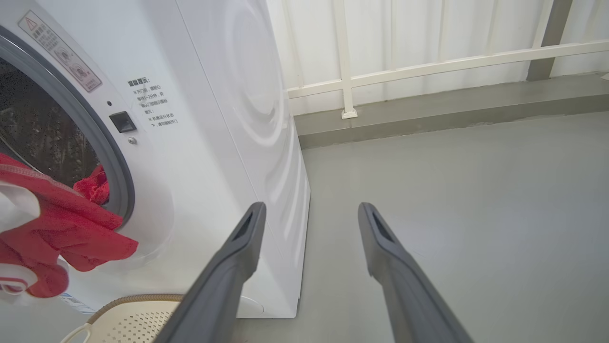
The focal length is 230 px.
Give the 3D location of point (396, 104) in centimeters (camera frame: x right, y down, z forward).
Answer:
(48.4, -45.1, 120.9)

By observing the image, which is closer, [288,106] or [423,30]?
[288,106]

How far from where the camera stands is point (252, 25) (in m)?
0.416

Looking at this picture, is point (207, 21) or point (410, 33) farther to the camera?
point (410, 33)

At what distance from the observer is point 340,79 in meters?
1.160

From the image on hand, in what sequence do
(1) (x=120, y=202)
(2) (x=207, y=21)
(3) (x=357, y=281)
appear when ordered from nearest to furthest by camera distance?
(2) (x=207, y=21) < (1) (x=120, y=202) < (3) (x=357, y=281)

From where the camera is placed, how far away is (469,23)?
950mm

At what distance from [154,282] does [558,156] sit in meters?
1.245

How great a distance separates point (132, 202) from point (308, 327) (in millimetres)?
424

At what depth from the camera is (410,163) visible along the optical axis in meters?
0.912

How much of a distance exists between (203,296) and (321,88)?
1225mm

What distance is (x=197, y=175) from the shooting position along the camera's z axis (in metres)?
0.277

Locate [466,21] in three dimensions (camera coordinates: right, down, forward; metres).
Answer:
(0.691, -0.720, 0.948)

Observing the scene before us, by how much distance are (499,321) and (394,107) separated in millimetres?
1012

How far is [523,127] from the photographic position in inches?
36.67

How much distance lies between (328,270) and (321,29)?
3.417 feet

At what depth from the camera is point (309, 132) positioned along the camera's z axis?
115.8cm

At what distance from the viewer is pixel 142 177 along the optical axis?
31.4 centimetres

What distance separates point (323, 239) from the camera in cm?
69.9

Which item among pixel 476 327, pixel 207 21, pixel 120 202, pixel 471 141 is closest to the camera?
pixel 207 21

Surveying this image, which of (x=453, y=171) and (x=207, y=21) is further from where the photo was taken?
(x=453, y=171)

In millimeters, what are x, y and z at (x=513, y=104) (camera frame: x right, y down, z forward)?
(890, -367, 951)

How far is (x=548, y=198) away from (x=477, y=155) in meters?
0.274
